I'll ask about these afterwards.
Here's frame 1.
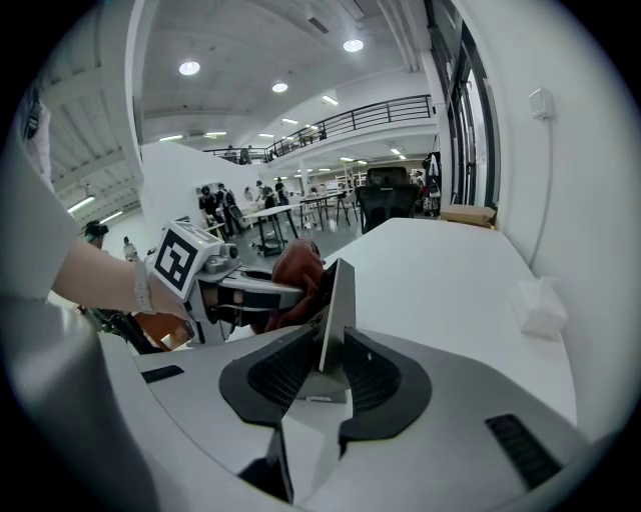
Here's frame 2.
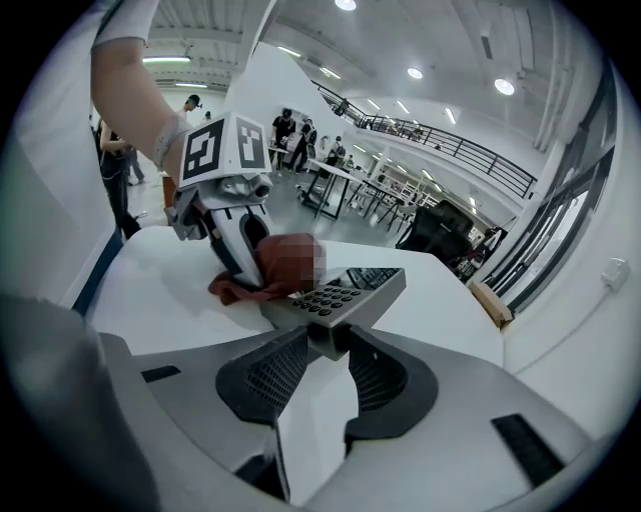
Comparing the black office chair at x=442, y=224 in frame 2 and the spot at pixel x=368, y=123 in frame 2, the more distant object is the spot at pixel x=368, y=123 in frame 2.
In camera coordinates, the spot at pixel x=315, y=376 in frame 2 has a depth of 0.16 m.
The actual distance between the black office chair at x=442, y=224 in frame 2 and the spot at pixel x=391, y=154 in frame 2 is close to 5.46 m.
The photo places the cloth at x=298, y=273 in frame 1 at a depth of 0.18 m.
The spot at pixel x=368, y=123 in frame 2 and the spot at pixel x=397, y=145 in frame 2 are 1.57 m apart.
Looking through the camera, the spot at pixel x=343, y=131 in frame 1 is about 4.35 m away.
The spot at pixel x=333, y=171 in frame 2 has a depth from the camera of 1.89 m.
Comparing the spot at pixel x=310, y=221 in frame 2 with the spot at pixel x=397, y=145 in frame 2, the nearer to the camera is the spot at pixel x=310, y=221 in frame 2.
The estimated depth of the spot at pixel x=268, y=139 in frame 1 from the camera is 4.95 m.
